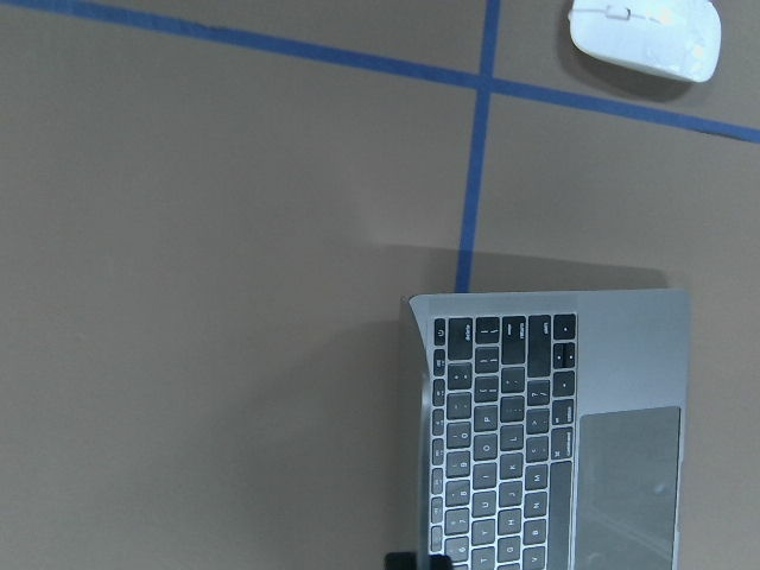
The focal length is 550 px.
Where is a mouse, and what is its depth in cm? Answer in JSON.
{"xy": [666, 38], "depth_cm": 36.5}
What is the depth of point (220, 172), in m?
0.342
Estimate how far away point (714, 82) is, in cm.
40.0
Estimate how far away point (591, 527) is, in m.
0.357
